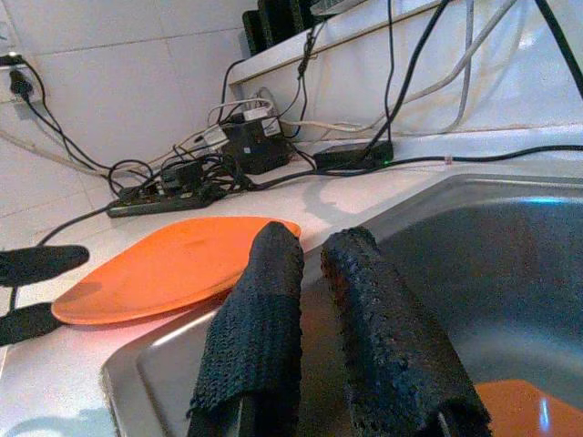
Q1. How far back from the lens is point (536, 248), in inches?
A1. About 13.3 inches.

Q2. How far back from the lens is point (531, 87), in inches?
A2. About 15.7 inches.

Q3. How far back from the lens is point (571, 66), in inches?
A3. About 12.5 inches.

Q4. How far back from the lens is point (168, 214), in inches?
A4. About 24.9 inches.

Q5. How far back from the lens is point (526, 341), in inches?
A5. About 14.2 inches.

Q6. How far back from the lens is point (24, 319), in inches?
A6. About 12.7 inches.

